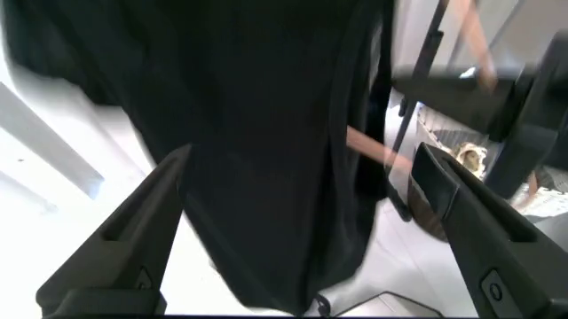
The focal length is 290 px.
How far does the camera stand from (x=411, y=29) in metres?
1.164

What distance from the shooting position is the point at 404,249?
1117 millimetres

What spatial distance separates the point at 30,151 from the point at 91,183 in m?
0.276

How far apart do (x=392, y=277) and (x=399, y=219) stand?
0.240m

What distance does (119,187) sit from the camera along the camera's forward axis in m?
1.273

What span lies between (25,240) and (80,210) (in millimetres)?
254

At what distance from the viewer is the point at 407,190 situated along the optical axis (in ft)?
3.831

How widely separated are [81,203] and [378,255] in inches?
50.11

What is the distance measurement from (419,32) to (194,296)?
1.385 metres

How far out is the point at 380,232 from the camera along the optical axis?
115.8 centimetres

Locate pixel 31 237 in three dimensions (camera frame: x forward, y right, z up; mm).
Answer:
(1238, -1092, -340)

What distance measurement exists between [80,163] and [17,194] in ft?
0.850

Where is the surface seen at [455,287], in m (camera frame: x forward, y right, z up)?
(1.026, 0.630, -0.461)

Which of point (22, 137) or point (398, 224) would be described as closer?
point (22, 137)

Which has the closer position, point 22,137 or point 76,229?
point 22,137

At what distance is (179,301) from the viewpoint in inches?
42.08

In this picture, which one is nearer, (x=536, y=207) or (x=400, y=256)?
(x=536, y=207)

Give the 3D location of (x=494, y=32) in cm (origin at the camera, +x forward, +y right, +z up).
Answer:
(135.0, 101.7, 61.2)

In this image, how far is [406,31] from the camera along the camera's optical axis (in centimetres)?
116.5

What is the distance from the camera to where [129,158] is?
1.184m

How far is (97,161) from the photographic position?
112.8 centimetres
